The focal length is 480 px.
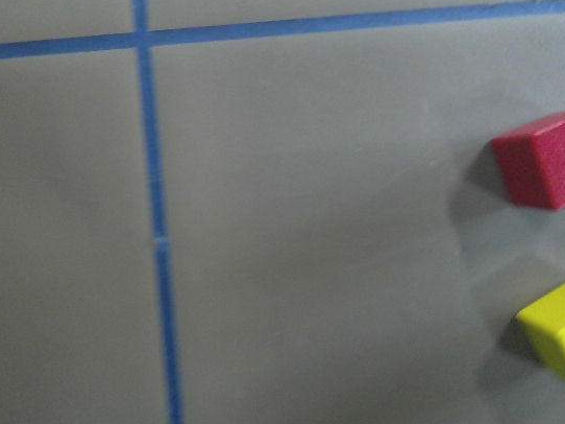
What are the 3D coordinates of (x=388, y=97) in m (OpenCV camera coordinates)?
(0.071, -0.077, 0.328)

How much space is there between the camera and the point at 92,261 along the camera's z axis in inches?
12.79

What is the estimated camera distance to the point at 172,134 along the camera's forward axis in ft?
1.057

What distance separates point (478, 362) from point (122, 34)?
0.331m

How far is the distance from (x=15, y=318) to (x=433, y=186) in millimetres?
297

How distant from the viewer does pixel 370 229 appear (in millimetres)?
334

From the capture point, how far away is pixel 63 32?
12.36 inches

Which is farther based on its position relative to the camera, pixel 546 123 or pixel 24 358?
pixel 24 358

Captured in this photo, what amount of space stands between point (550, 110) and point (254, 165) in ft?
0.679

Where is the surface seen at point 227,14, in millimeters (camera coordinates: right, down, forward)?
(-36, -130, 319)

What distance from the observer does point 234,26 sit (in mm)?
320

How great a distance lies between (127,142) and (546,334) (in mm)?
298

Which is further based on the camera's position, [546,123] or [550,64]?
[550,64]

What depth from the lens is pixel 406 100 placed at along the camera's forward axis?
0.329 metres

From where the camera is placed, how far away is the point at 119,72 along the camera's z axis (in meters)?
0.317

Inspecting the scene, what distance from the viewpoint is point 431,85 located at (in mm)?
329

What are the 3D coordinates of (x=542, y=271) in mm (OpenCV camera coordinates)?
(183, 41, 343)

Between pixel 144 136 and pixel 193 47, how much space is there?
6.7cm

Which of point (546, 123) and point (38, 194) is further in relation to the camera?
point (38, 194)

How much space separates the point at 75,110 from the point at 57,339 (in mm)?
155

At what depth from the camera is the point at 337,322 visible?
1.106 feet
